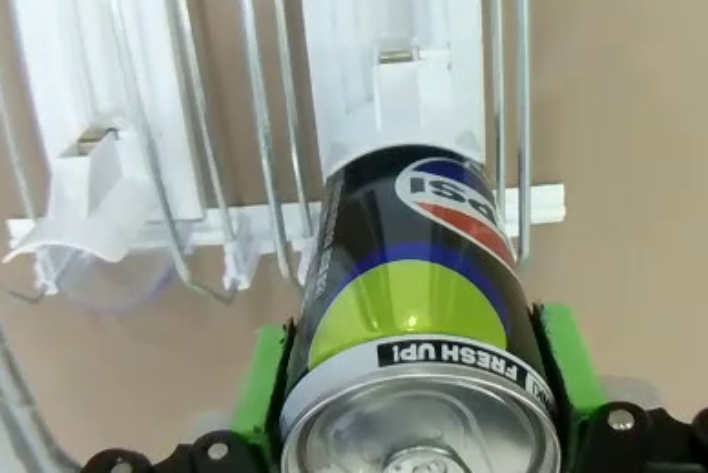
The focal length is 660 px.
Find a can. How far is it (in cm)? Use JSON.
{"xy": [418, 404], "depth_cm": 10.8}
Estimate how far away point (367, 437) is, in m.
0.110
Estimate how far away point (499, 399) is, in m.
0.108
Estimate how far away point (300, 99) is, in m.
0.252
